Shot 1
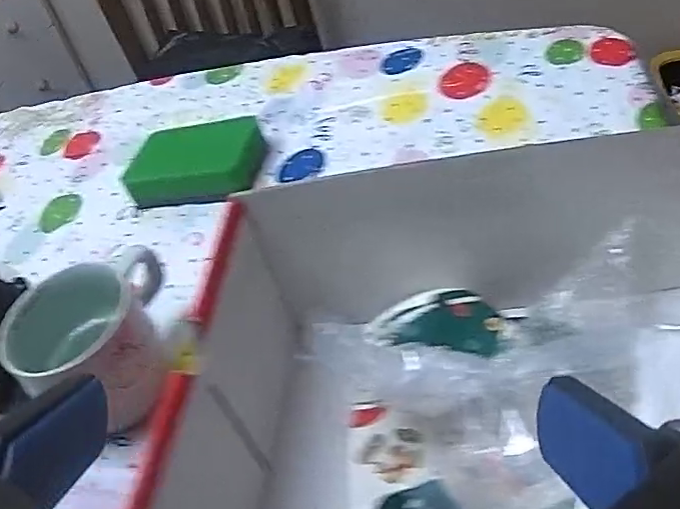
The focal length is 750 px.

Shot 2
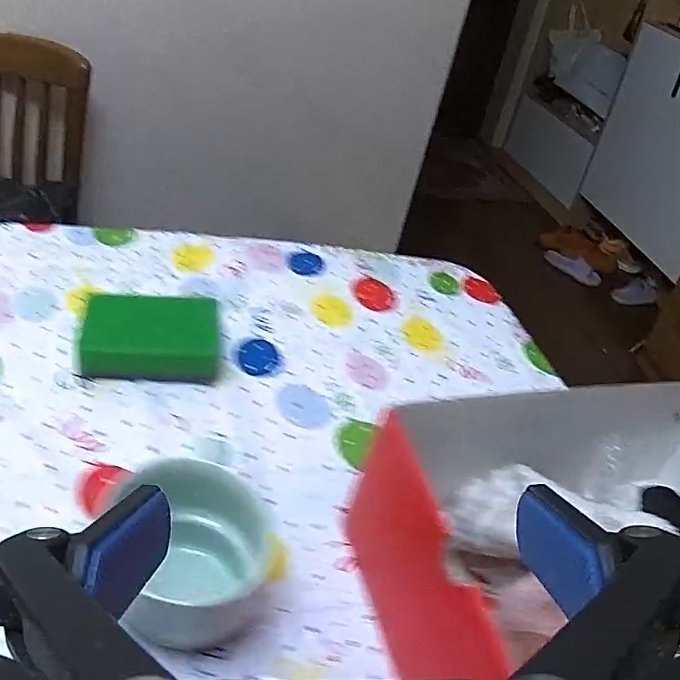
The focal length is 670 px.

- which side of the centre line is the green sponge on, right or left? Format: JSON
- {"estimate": "left"}
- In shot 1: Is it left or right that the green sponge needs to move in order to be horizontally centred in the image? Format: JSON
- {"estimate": "right"}
